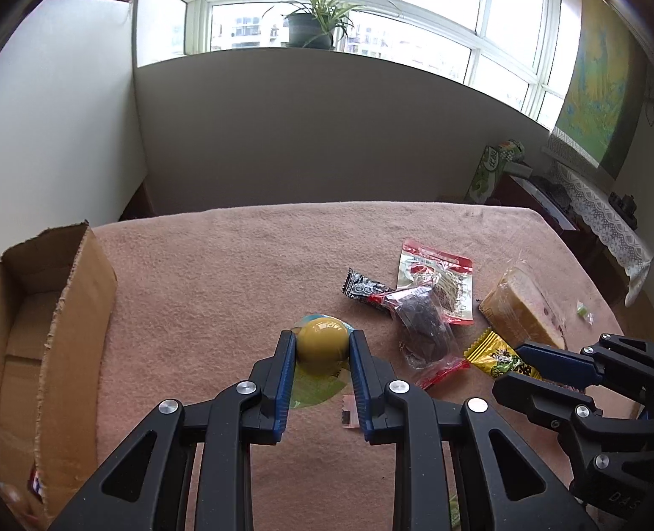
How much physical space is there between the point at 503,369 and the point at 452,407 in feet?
0.19

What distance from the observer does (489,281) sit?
24.0cm

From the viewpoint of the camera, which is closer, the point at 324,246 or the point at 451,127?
the point at 324,246

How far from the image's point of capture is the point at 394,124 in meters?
0.66

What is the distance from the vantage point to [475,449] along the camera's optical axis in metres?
0.05

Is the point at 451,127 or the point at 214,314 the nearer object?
the point at 214,314

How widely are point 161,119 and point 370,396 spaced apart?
739 millimetres

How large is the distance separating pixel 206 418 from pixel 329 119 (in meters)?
0.71

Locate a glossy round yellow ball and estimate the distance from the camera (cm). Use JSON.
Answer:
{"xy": [321, 344], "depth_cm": 11.1}

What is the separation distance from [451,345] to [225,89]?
0.68 m

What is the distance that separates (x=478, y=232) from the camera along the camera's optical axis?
0.983 ft

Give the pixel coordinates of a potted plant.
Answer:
[314,23]

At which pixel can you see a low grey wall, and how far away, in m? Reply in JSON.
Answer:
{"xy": [327, 130], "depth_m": 0.642}

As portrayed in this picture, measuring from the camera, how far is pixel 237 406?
0.07 m

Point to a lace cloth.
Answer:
(602, 218)

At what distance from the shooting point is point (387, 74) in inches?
21.54

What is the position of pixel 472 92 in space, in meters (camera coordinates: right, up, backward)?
(0.467, 0.556, -0.600)

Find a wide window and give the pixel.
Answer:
(412, 36)

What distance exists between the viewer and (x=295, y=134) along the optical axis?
632mm

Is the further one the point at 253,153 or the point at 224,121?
the point at 253,153

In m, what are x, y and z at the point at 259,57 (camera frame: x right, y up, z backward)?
(-0.157, 0.498, -0.458)

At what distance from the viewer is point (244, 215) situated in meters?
0.26
